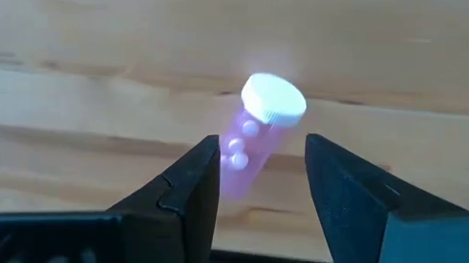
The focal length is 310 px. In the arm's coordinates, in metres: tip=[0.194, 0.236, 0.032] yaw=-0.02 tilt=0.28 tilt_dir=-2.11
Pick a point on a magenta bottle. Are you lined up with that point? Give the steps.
Magenta bottle: pixel (255, 136)
Spot straight below the gripper: (274, 90)
Gap right in the image: about -0.007 m
Gap up in the image: about -0.026 m
Image right, in the arm's axes = (cos(yaw), sin(yaw)) = (cos(-0.02), sin(-0.02)) = (1.000, -0.020)
Image up, in the arm's axes = (-sin(yaw), cos(yaw)) = (0.020, 1.000)
Move = gap right * image right + gap up * image up = -0.007 * (1.000, -0.020) + (-0.026) * (0.020, 1.000) = (-0.008, -0.026) m
New position = tip + move = (0.194, 0.236) + (-0.008, -0.026) = (0.186, 0.210) m
Length of the move = sqrt((-0.008)^2 + (-0.026)^2) = 0.027 m
Lined up (within 0.02 m)? 0.027 >= 0.02, so no
